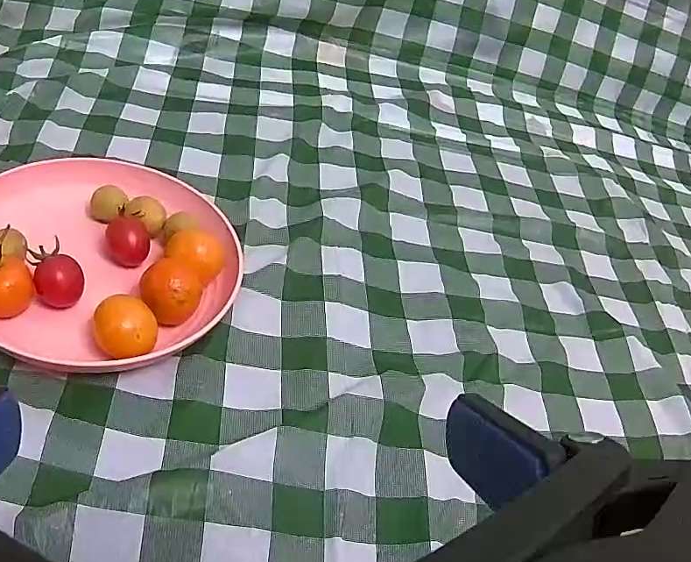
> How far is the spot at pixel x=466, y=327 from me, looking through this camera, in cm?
45.6
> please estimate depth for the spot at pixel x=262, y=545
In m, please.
0.299
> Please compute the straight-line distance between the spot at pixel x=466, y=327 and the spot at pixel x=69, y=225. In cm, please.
28.7
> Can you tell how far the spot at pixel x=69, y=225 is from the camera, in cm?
42.8
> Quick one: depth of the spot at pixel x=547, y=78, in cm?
77.2
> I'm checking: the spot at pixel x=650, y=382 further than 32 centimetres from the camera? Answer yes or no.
yes
